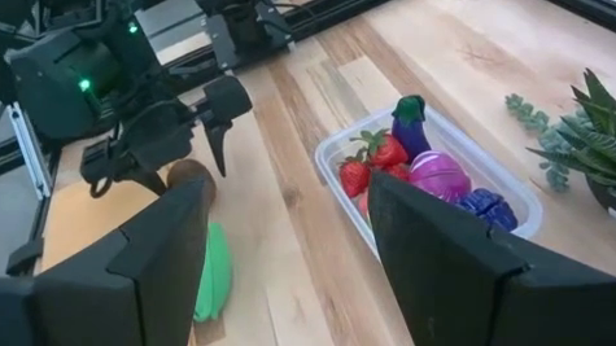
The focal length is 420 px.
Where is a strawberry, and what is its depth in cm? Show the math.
Location: (355, 173)
Endpoints: (349, 157), (360, 192)
Size in pixels = √((360 − 349)² + (192 − 157)²) = 37 px
Real size ≈ 3.4 cm
Depth = focal length × real size ÷ size in pixels = 420 × 3.4 ÷ 37 = 38.6 cm
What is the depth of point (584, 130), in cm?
26.9
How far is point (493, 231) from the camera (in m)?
0.072
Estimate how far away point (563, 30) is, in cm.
48.6
